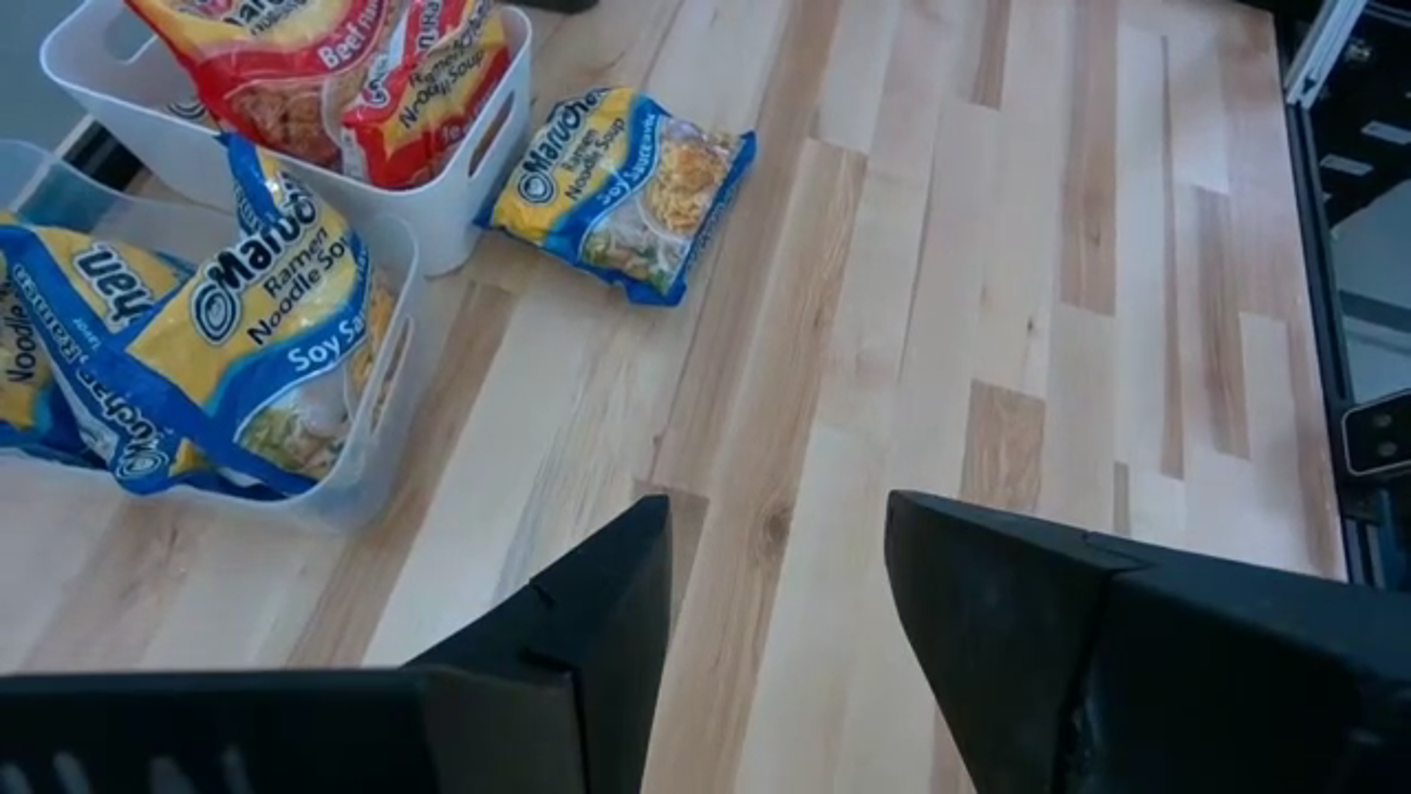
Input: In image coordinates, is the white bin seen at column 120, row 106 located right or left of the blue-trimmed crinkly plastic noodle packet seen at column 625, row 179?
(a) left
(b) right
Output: a
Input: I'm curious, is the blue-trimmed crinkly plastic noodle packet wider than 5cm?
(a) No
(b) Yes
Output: b
